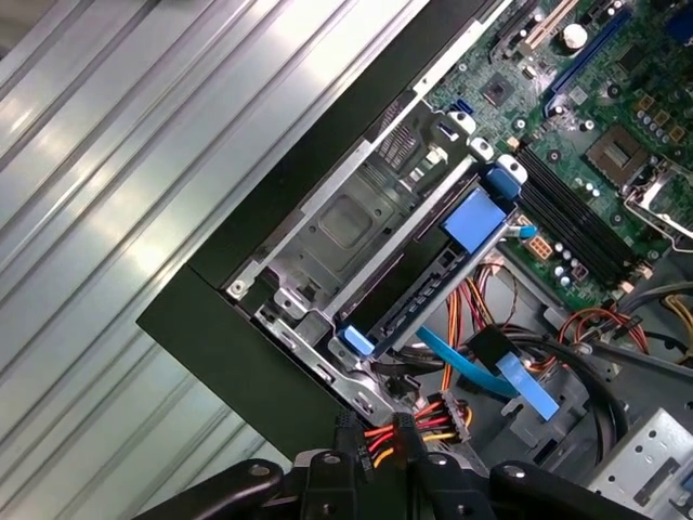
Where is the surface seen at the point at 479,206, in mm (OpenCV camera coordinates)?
(65, -29, 210)

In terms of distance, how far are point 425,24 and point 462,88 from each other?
0.171 meters

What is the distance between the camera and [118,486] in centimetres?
36.5

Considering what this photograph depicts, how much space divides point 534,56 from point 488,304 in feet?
0.689

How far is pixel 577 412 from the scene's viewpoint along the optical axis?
0.363 meters

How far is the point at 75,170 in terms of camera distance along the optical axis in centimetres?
35.8

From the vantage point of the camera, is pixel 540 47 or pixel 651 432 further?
pixel 540 47

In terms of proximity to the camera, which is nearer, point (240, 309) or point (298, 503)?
point (298, 503)

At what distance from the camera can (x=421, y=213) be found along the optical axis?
21.3 cm

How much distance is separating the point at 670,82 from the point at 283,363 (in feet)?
1.297

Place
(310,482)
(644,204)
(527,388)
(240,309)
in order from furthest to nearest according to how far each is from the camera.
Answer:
(644,204) → (240,309) → (527,388) → (310,482)

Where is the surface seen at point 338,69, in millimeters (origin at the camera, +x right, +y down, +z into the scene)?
(-7, -167, 364)

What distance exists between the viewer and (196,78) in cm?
36.0

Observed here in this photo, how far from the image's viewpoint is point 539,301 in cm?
36.6

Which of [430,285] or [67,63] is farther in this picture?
[67,63]

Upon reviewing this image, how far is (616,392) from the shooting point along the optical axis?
11.42 inches

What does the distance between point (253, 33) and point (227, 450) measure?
358mm

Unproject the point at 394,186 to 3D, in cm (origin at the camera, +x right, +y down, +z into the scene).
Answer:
(4.1, -6.7, 36.3)

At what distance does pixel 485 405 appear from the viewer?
1.214 ft

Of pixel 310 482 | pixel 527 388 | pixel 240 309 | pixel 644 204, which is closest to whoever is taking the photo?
pixel 310 482

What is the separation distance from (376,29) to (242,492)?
1.228 feet

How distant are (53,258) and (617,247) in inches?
18.64

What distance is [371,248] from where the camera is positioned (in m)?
0.366
